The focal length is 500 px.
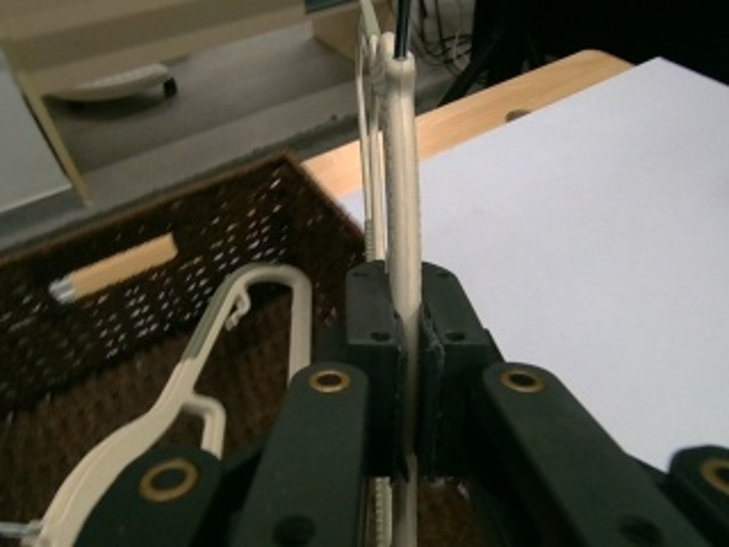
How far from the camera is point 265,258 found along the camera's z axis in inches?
15.27

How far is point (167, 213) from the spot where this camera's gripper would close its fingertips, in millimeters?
243

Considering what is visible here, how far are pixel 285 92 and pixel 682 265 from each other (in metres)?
1.646

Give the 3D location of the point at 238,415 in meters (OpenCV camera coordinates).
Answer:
(-0.085, 0.095, 0.328)

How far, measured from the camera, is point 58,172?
1302 mm

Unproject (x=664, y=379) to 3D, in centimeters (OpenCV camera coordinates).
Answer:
(21.8, 7.7, 36.5)

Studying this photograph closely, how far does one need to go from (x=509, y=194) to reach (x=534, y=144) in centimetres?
10.0

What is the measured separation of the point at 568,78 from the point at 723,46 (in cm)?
68.6

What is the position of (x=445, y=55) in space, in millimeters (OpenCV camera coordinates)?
(315, -853, 1944)

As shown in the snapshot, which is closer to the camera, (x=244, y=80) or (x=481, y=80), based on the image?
(x=481, y=80)

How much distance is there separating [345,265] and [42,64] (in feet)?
4.073

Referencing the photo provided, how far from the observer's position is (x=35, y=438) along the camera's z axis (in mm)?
313

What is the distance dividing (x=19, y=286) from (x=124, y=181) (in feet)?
4.373

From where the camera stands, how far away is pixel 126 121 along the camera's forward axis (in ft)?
5.525

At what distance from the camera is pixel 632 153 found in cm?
55.3

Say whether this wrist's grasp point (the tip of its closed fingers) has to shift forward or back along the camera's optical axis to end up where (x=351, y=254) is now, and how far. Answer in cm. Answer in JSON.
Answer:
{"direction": "forward", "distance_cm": 19.3}

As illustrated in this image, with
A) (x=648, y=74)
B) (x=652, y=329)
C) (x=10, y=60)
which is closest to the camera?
(x=652, y=329)

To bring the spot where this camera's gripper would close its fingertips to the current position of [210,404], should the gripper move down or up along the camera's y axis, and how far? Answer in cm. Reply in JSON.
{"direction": "down", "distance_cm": 7.1}

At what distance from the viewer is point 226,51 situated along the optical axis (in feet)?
6.736

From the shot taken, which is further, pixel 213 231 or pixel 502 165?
pixel 502 165

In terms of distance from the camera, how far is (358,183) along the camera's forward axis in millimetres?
538

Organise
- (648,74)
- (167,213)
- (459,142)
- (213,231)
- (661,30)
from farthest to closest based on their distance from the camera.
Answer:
(661,30)
(648,74)
(459,142)
(213,231)
(167,213)

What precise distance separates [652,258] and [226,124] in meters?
1.524

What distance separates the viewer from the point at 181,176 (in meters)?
1.491

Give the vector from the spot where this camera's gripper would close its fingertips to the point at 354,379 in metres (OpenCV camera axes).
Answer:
(-0.007, 0.008, -0.042)

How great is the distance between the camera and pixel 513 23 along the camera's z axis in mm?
1506

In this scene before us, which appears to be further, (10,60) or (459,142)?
(10,60)
